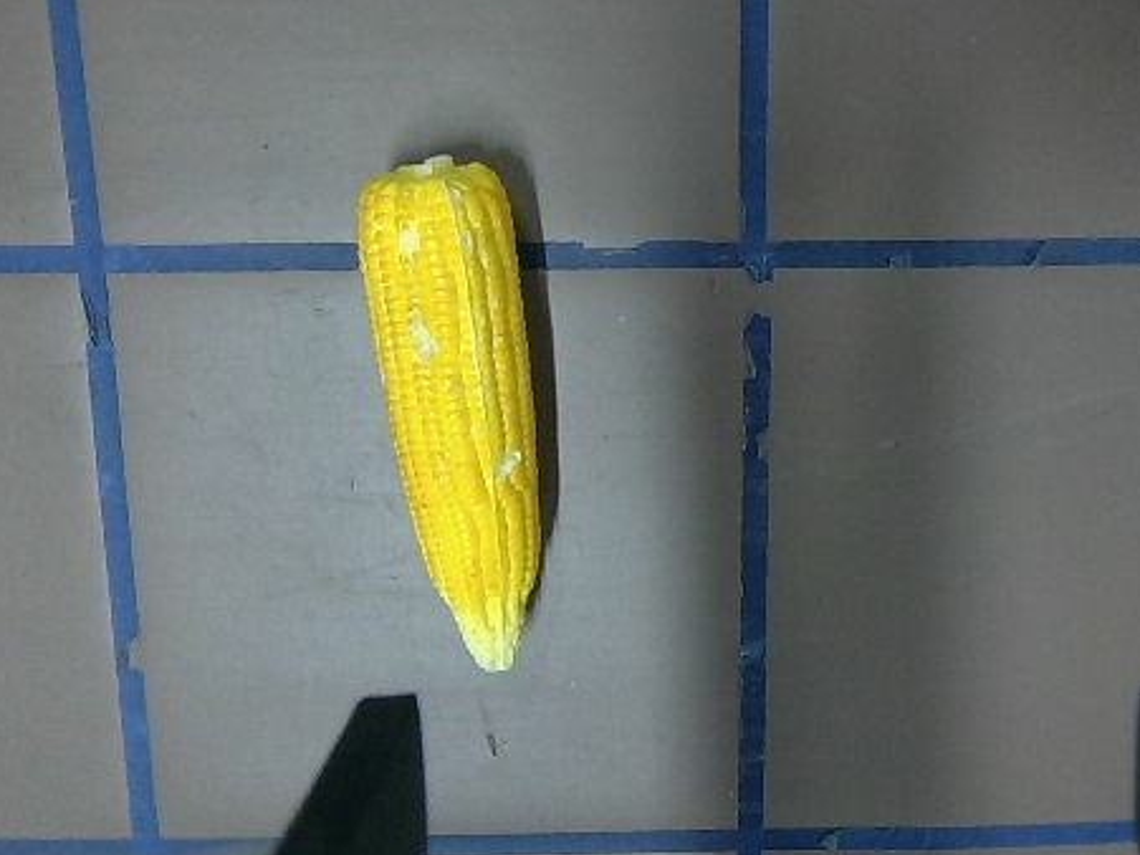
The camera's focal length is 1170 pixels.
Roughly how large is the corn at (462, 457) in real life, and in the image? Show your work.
Physical size ≈ 18.1 cm
Endpoints: (426, 164), (489, 668)
Size in pixels = √((489 - 426)² + (668 - 164)²) = 508 px
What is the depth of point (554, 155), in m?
0.42
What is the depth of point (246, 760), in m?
0.46
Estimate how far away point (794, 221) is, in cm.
42.3
